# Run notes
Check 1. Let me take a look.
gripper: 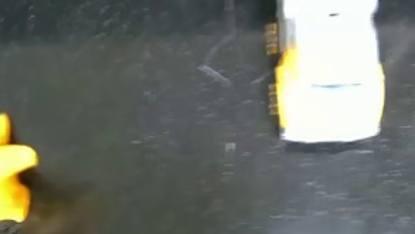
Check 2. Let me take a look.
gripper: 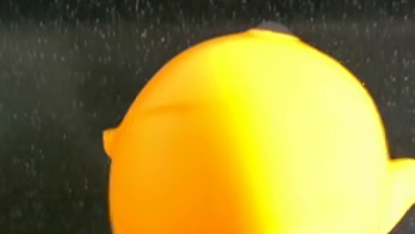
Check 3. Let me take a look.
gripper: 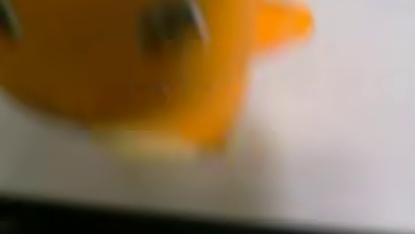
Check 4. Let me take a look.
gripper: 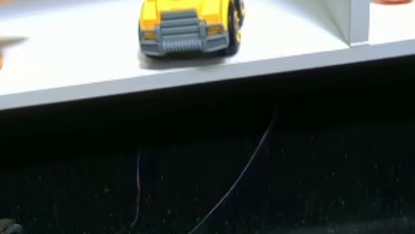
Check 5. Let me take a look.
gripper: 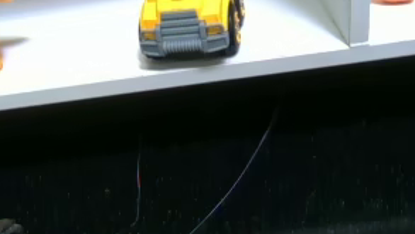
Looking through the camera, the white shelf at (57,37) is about 14.8 inches away.
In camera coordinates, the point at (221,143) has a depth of 15.1 inches.
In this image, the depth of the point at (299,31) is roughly 12.7 inches.
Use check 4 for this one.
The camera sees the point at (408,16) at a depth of 12.5 inches.
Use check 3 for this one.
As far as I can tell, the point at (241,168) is 7.2 inches from the camera.
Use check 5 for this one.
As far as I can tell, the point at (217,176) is 13.8 inches from the camera.
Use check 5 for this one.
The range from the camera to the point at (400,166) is 12.9 inches.
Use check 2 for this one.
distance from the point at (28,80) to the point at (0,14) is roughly 1.8 inches
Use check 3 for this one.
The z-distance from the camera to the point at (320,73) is 7.8 inches.
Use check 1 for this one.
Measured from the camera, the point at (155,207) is 11.7 inches away.
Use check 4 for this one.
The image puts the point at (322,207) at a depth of 12.1 inches.
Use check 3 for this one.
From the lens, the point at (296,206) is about 7.0 inches away.
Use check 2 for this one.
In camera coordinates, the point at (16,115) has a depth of 8.9 inches.
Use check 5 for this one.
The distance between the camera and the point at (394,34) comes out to 11.8 inches.
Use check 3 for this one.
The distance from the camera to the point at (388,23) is 8.2 inches.
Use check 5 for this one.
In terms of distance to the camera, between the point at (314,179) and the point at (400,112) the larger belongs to the point at (400,112).
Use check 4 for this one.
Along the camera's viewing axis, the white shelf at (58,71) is 12.6 inches out.
